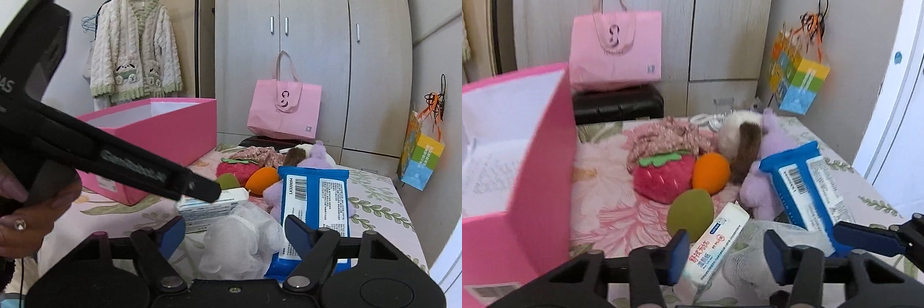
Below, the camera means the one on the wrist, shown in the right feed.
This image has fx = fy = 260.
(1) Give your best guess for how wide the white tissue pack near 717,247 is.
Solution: roughly 2.2 cm
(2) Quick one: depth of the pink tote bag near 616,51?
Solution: roughly 72.0 cm
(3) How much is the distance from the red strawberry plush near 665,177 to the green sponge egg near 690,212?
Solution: roughly 5.8 cm
